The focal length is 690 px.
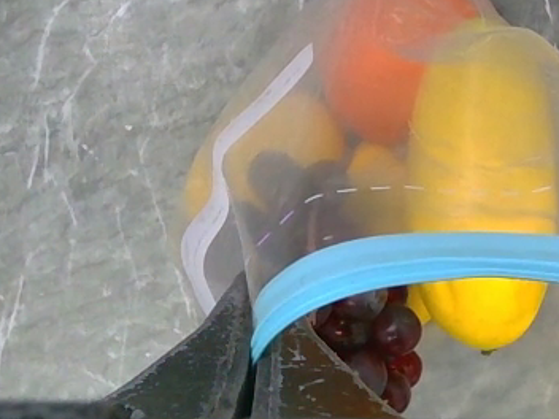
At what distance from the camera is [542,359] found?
13.91 inches

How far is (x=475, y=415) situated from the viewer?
0.358m

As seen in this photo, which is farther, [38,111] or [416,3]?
[38,111]

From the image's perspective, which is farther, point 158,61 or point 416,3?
point 158,61

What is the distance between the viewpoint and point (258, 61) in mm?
368

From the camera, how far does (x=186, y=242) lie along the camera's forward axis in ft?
1.218

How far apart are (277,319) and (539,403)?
29.1 cm

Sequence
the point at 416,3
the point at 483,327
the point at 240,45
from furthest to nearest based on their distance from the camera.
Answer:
the point at 240,45
the point at 416,3
the point at 483,327

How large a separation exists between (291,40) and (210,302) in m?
0.144

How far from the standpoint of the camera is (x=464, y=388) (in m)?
0.358

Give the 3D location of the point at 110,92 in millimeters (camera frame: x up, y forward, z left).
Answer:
(64, 376, 92)

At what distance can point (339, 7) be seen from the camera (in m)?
0.347

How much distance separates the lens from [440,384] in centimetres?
35.9

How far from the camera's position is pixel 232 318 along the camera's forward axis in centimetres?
11.2

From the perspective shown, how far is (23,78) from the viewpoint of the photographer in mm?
381

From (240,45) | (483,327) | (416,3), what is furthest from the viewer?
(240,45)

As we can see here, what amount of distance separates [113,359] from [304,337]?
0.972ft

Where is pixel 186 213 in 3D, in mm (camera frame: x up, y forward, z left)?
(-2, 372, 50)

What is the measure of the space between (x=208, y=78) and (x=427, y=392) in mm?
204

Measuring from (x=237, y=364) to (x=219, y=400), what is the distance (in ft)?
0.044

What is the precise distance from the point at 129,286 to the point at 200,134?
92mm

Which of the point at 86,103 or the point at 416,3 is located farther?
the point at 86,103

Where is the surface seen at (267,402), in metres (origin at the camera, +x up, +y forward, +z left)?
(-0.023, 0.082, 0.001)
